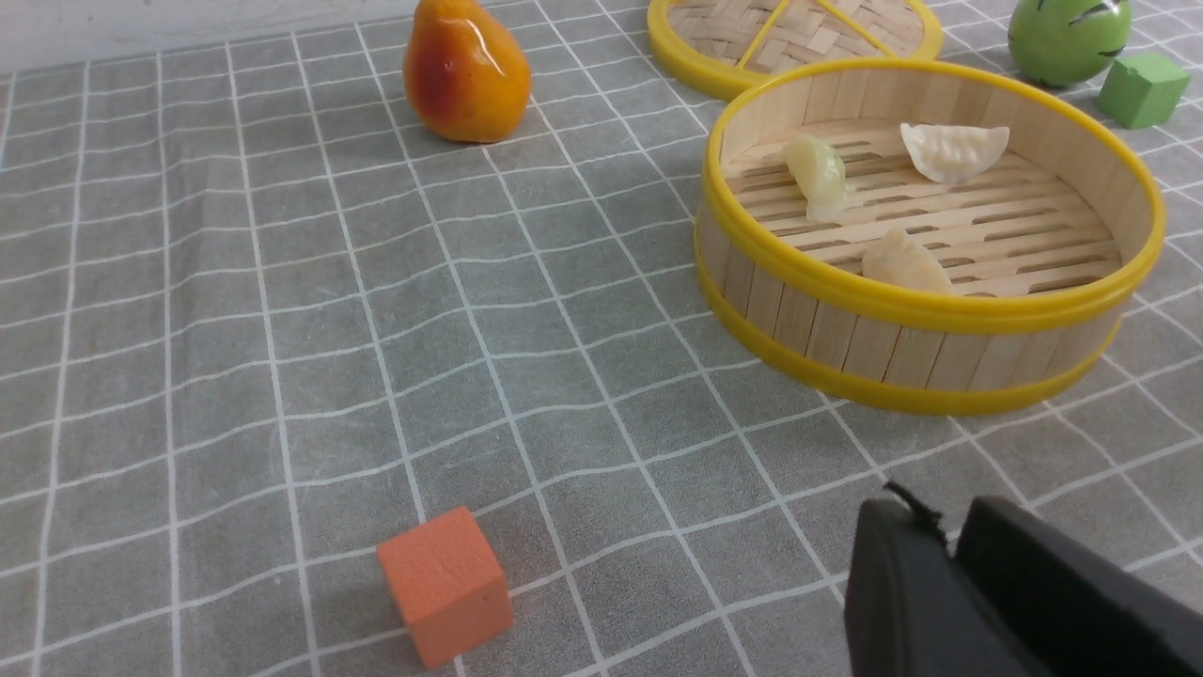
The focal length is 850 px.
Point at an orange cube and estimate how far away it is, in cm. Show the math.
Location: (440, 565)
Edge pixels: (399, 609), (498, 563)
Size in pixels = sqrt((498 - 399)^2 + (609 - 563)^2) = 109 px
Physical size: about 3.6 cm
Distance = focal length * physical size / size in pixels = 850 * 3.6 / 109 = 28.1 cm
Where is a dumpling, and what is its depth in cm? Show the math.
Location: (954, 151)
Edge pixels: (908, 153), (1000, 156)
Size in pixels = sqrt((1000 - 908)^2 + (156 - 153)^2) = 92 px
Physical size: about 4.9 cm
Distance = focal length * physical size / size in pixels = 850 * 4.9 / 92 = 45.3 cm
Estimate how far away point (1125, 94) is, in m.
0.56
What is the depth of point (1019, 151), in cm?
48.2
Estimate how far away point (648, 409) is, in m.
0.39
